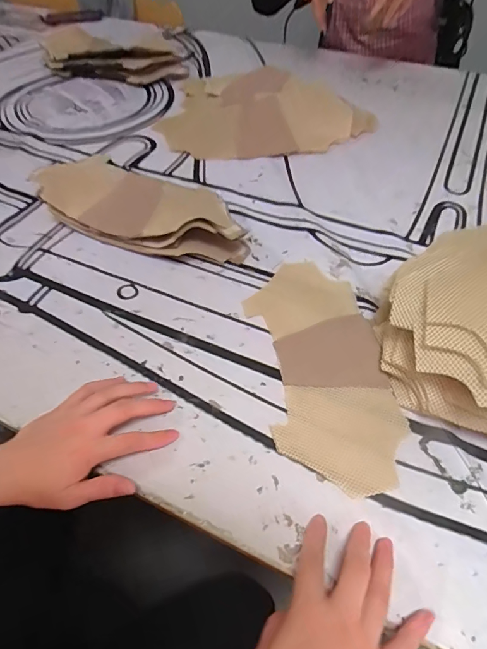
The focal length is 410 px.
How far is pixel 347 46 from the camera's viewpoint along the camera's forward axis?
4.191 feet

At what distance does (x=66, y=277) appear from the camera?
0.593 m

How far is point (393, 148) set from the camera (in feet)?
2.606

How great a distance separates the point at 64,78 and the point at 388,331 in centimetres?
114.6

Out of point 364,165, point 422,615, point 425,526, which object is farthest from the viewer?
point 364,165

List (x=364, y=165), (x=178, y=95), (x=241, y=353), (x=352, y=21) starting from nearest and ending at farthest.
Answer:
(x=241, y=353), (x=364, y=165), (x=178, y=95), (x=352, y=21)

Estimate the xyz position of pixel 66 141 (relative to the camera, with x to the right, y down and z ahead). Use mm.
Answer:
(-380, -389, 884)

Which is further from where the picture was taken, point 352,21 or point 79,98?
point 352,21

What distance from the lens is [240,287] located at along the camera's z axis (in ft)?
1.873

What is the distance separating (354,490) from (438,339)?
16.4 centimetres

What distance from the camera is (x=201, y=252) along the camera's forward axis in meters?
0.607

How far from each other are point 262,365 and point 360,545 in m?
0.217

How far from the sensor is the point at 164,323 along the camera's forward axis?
53.2 centimetres

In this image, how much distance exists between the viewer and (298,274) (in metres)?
0.587

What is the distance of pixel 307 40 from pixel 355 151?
0.818 meters

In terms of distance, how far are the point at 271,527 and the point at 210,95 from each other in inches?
34.44

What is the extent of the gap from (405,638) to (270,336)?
320mm

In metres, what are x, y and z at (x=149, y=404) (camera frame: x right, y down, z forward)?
(-0.101, 0.087, 0.424)

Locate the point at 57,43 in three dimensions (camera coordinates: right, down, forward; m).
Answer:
(-0.587, -0.878, 1.322)

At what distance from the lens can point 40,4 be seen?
1.665 metres

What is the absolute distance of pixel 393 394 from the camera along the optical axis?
455 millimetres

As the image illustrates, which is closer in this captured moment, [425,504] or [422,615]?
[422,615]

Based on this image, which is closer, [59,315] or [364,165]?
[59,315]
